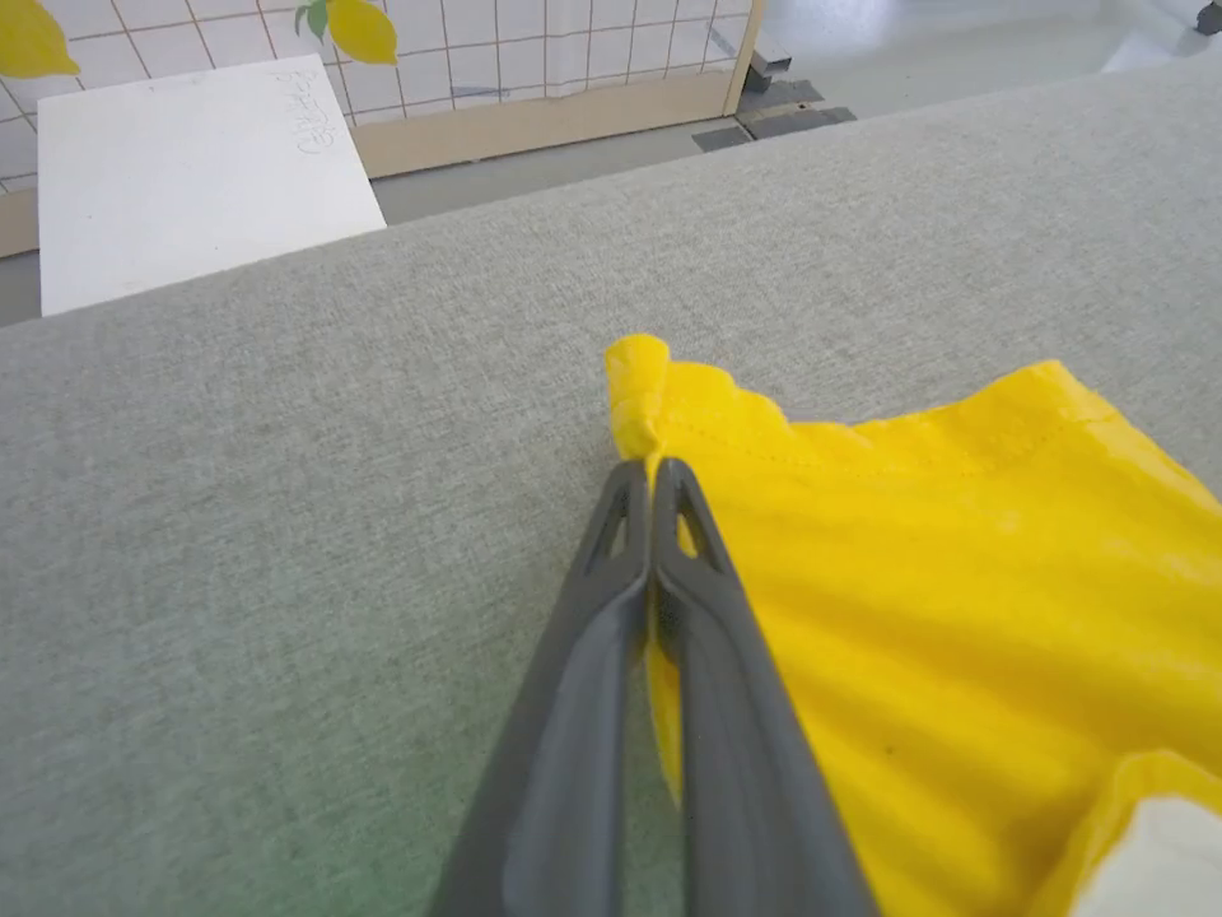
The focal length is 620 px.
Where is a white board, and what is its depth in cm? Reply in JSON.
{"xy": [187, 180], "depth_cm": 44.2}
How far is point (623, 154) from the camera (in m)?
0.758
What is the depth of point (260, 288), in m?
0.138
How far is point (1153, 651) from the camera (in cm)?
11.4
